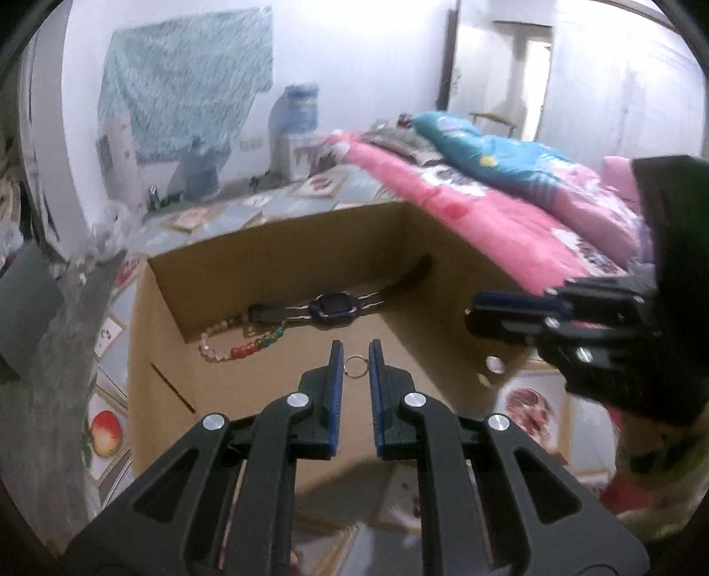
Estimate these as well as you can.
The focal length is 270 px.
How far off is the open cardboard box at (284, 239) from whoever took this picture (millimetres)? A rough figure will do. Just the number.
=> 269
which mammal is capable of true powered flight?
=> the bat
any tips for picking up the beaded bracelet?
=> Pinch it gently by a few beads and lift slowly so the string doesn't get strained.
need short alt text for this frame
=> A two-fingered gripper reaches toward an open cardboard box holding a ring, a watch and a beaded bracelet.
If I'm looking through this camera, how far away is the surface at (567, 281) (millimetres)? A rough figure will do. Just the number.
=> 138
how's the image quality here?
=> It's a bit soft and hazy, with bright light in the background and dark corners from the round lens edge.
